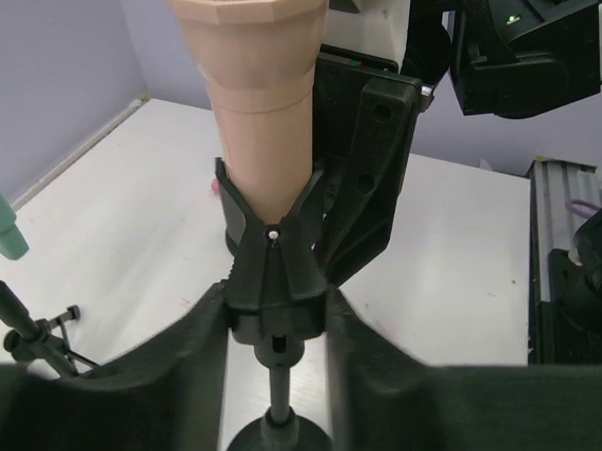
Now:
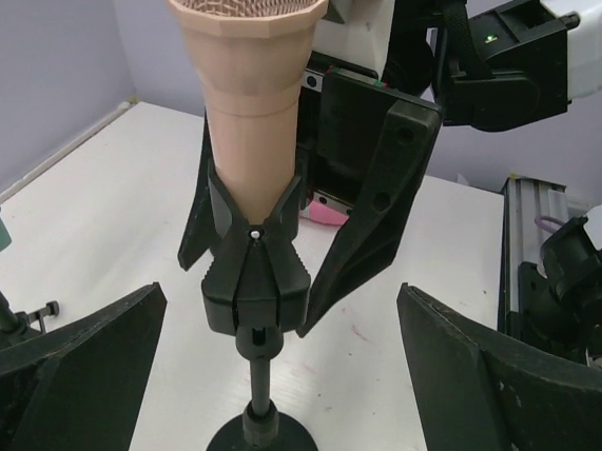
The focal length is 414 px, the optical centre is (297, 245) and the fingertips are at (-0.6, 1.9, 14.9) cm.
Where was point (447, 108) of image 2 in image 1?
[467, 96]
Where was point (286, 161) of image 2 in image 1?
[302, 158]
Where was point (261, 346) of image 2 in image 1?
[282, 353]
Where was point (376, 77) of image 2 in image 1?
[397, 68]
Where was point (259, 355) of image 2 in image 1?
[278, 363]
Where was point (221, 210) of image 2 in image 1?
[233, 213]
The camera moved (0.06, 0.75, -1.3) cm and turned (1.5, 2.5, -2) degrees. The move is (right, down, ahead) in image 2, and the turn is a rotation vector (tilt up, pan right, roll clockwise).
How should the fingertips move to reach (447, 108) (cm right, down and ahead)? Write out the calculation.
In image 1: (467, 96)
Lens distortion: small
With the camera's turn undone = (467, 96) rotated by (-1.5, -2.5, 2) degrees = (450, 116)
Parallax in y = 116 − 108 = 8 px, too small to triangulate
Depth by eye ≈ 25.5 cm
Right of the camera = (x − centre x) × depth / focal length = (447 − 297) × 25.5 / 414 = 9.2 cm
Down from the camera = (y − centre y) × depth / focal length = (108 − 245) × 25.5 / 414 = -8.4 cm
From the fingertips = (right, down, depth) − fingertips = (9.2, -8.4, 25.5) − (-0.6, 1.9, 14.9) = (9.8, -10.3, 10.6) cm
Would closing now pinch that exact spot? no
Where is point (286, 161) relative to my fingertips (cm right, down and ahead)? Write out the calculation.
In image 1: (302, 158)
Lens distortion: small
With the camera's turn undone = (302, 158) rotated by (-1.5, -2.5, 2) degrees = (287, 169)
Parallax in y = 169 − 161 = 8 px, too small to triangulate
Depth by eye ≈ 16.7 cm
Right of the camera = (x − centre x) × depth / focal length = (286 − 297) × 16.7 / 414 = -0.4 cm
Down from the camera = (y − centre y) × depth / focal length = (161 − 245) × 16.7 / 414 = -3.4 cm
From the fingertips = (right, down, depth) − fingertips = (-0.4, -3.4, 16.7) − (-0.6, 1.9, 14.9) = (0.2, -5.3, 1.8) cm
Would closing now pinch that exact spot? no
